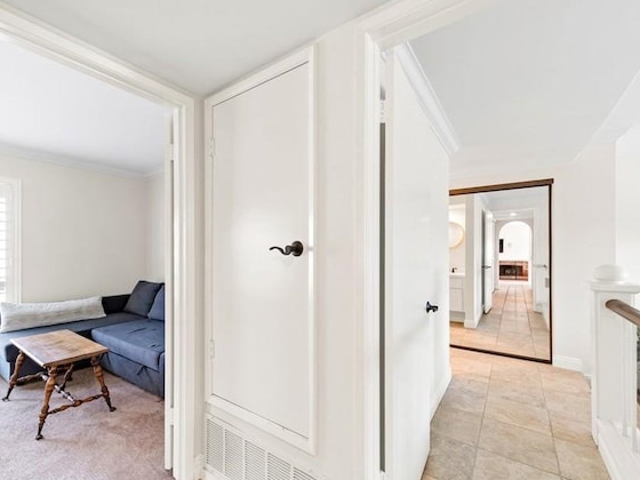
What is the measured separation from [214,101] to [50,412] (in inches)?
91.9

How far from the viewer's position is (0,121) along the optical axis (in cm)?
254

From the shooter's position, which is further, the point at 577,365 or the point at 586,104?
the point at 577,365

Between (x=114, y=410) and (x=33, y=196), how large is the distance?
8.79ft

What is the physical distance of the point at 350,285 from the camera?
1149 mm

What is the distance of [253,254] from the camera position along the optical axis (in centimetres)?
143

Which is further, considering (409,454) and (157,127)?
(157,127)

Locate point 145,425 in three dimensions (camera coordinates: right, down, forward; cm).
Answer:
(-125, 133, 207)

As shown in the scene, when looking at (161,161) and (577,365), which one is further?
(161,161)

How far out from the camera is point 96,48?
1.25 m

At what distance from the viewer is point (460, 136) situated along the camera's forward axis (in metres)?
2.60

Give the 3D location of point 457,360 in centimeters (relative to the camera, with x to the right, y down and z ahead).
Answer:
(151, 133, 336)

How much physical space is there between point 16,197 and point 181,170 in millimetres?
3039

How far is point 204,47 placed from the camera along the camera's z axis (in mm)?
1271

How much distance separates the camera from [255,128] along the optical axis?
1420 millimetres

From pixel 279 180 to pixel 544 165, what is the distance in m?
3.23

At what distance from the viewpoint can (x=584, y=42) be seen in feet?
4.77

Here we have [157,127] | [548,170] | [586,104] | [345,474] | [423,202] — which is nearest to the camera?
[345,474]

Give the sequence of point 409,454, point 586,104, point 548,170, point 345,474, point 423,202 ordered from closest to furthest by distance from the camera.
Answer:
point 345,474, point 409,454, point 423,202, point 586,104, point 548,170

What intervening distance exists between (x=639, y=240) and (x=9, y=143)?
6.44 m

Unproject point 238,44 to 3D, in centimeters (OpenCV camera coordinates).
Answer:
(-34, -81, 126)

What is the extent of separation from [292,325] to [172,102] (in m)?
1.27

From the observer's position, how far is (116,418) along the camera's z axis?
7.03 ft
